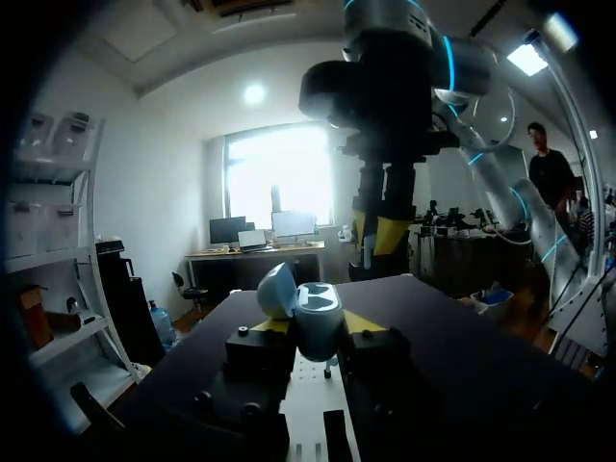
I want to know how far point 392,140 is from the camera. In m, please.
Answer:
About 0.13 m
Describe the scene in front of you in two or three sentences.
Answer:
I'm looking across a dark tabletop in a white-walled room, with my gripper at the bottom of the view and another robot arm with glowing blue rings reaching in from the right. Behind the table, a desk with computer screens stands by a bright window, and white shelves holding plastic bins are on the left. A person in dark clothes is standing on the right-hand side.
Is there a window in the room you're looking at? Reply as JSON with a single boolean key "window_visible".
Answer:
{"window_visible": true}
Estimate the camera's range to the case seen at 310,310. In m, please.
Answer:
About 0.09 m
point 191,150 further than 1.2 m from cam
Answer:
Yes
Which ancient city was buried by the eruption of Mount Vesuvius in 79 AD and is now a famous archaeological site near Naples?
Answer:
Pompeii
i need the depth for point 183,363
In m, please.
Answer:
About 0.26 m
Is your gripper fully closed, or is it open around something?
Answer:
Open around an object
